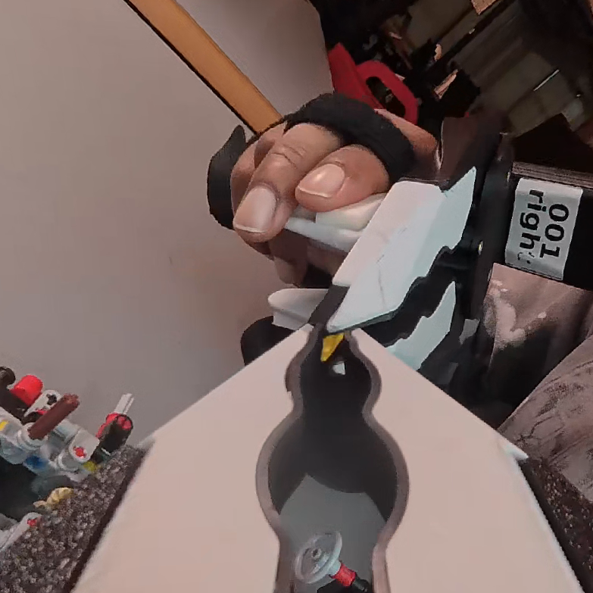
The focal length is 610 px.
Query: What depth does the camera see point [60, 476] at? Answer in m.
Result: 0.20 metres, roughly.
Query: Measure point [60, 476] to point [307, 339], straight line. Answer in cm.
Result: Best guess: 12 centimetres.
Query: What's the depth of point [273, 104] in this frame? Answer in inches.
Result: 27 inches from the camera.
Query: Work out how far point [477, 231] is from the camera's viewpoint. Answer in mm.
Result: Estimated at 238 millimetres.
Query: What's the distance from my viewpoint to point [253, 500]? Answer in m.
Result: 0.08 metres.
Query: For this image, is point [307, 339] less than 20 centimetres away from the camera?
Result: yes
